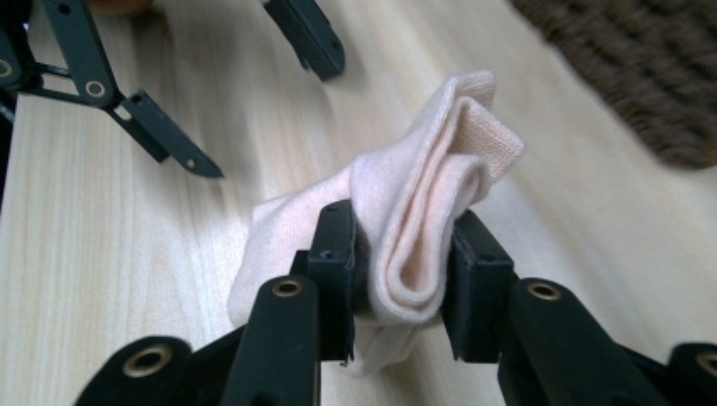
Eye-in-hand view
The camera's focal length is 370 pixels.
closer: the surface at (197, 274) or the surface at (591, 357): surface at (591, 357)
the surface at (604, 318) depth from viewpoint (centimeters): 12.2
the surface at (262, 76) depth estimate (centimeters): 18.6
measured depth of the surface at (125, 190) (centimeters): 16.2
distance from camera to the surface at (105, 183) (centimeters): 16.5
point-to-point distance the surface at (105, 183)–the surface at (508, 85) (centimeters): 18.9
